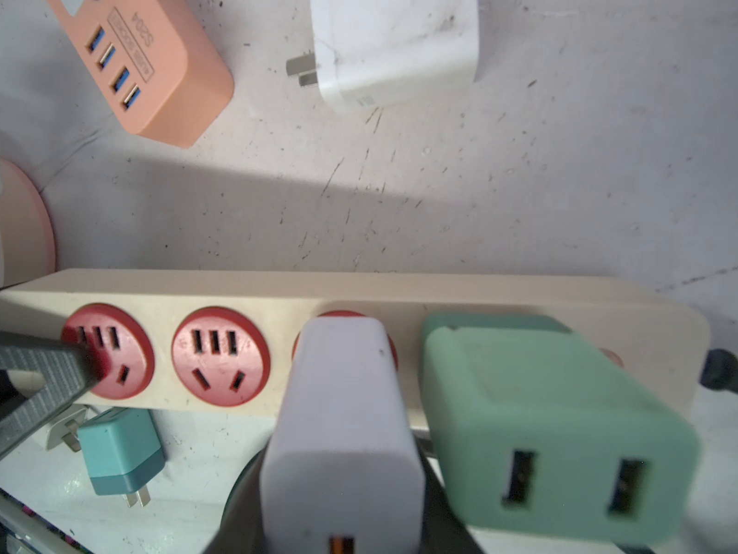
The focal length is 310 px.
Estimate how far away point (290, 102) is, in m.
0.15
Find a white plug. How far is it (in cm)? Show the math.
Pixel: (342, 474)
Edge pixels: (272, 435), (411, 435)
Span in the image = 411 - 272 = 139 px
Physical span: about 2.7 cm
Depth = focal length * physical span / span in the image = 310 * 2.7 / 139 = 6.0 cm
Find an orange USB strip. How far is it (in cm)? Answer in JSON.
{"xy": [148, 54], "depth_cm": 13.7}
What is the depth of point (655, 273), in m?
0.12
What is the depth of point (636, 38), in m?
0.11
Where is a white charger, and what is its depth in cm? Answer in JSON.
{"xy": [395, 51], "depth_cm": 10.6}
